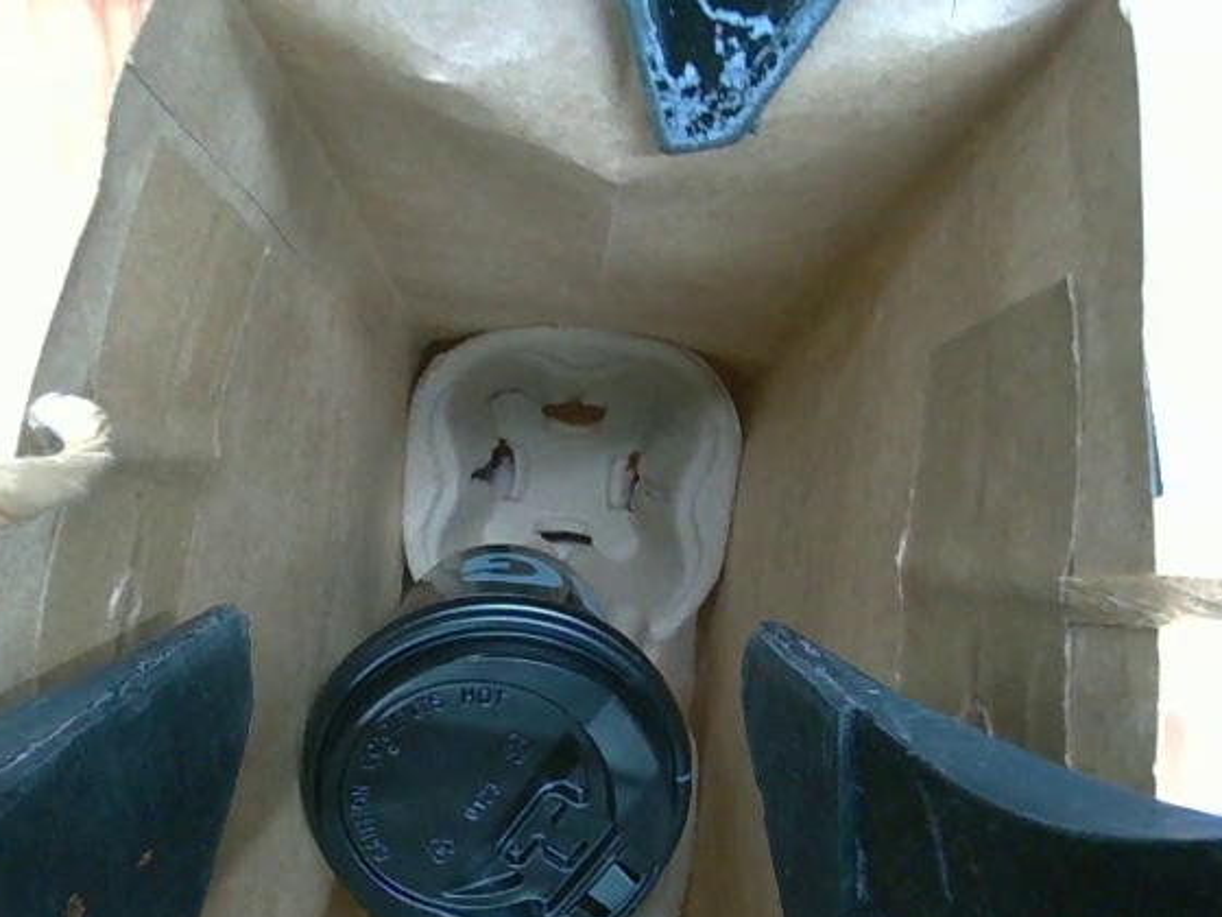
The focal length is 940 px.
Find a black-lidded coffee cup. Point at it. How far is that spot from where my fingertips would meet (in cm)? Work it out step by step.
Where the fingertips would meet: pixel (494, 632), depth ≈ 14.9 cm
Black-lidded coffee cup: pixel (474, 754), depth ≈ 19.5 cm
Forward = object depth - fingertip depth = 19.5 - 14.9 = 4.6 cm
Right of the fingertips ≈ -0.6 cm
Down from the fingertips ≈ 3.1 cm
Total distance = √(forward² + right² + down²) = √(4.6² + (-0.6)² + 3.1²) = 5.6 cm
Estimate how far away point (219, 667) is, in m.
0.135
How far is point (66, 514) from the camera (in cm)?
11.9
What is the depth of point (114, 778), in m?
0.102
